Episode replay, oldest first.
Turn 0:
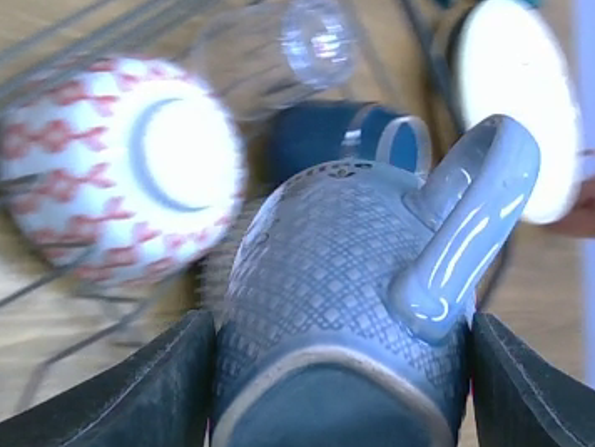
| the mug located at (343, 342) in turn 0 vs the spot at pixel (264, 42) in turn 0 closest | the mug located at (343, 342) in turn 0 |
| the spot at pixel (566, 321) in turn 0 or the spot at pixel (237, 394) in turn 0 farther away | the spot at pixel (566, 321) in turn 0 |
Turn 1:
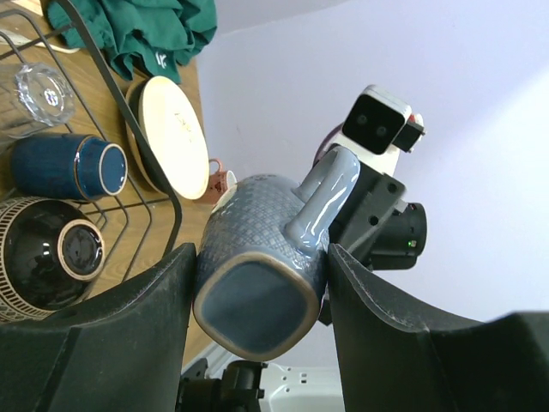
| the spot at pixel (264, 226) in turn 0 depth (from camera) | 160mm |
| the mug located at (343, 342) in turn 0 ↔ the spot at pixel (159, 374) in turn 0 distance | 32mm |
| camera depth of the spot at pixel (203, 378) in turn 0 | 135mm |
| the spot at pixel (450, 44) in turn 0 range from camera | 555mm |
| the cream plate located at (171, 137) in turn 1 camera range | 557mm |
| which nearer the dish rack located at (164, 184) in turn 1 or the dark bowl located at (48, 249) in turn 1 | the dark bowl |
